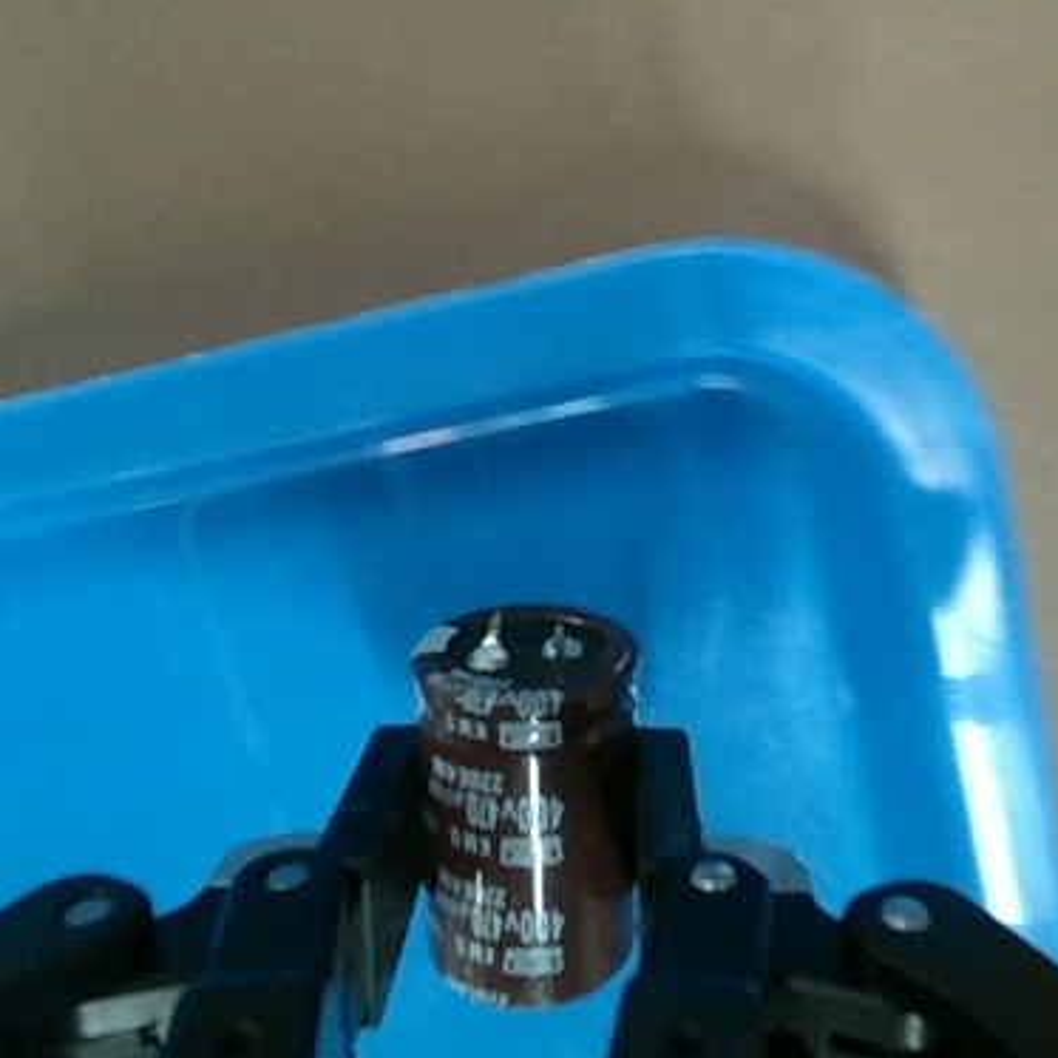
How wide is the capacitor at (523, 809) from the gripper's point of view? 1.0 inches
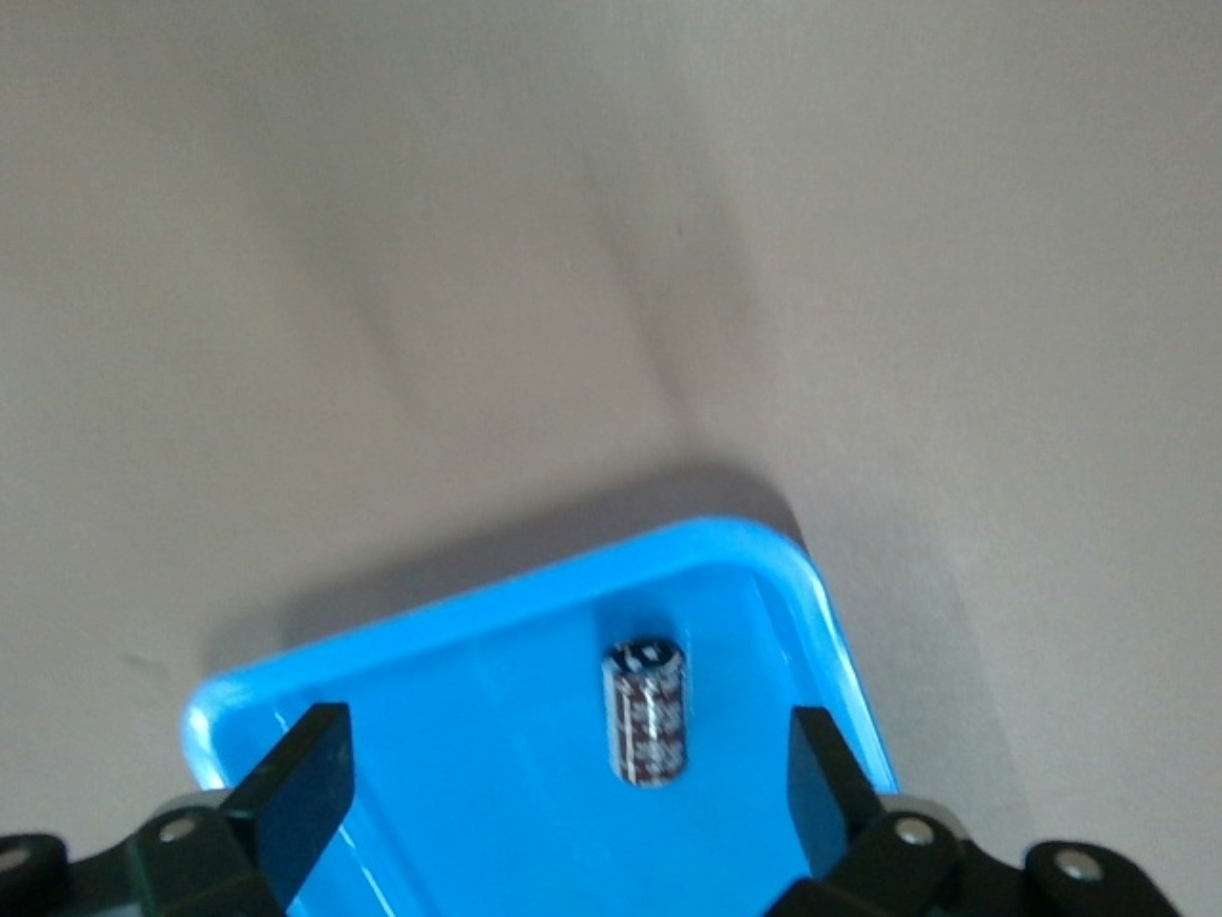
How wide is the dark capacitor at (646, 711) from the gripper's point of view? 1.2 inches
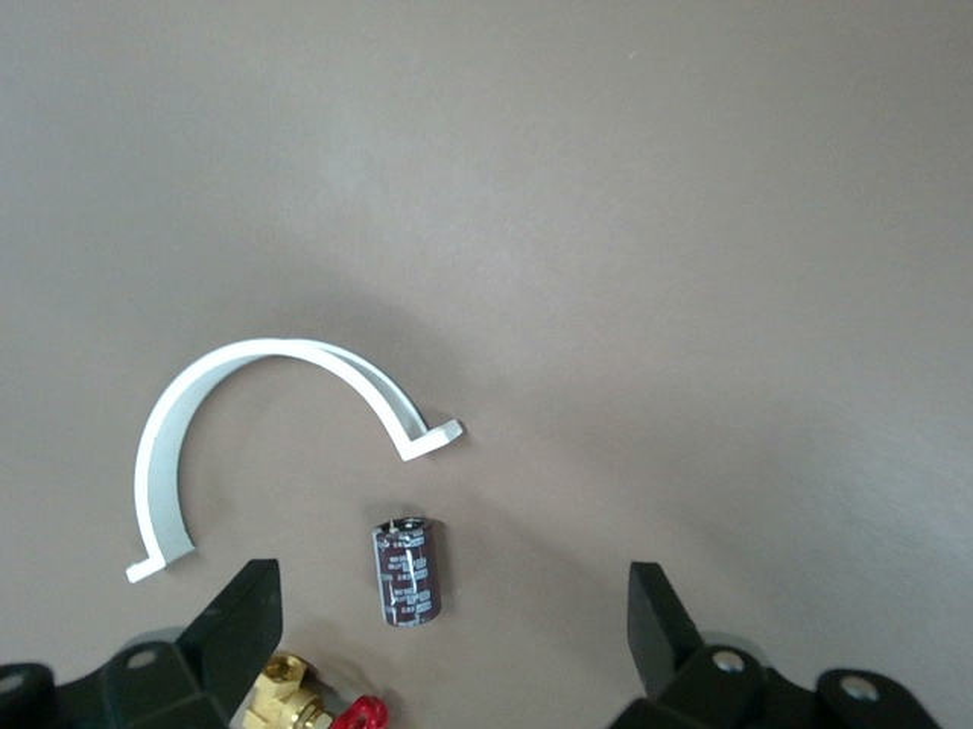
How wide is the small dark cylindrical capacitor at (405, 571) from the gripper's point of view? 1.1 inches
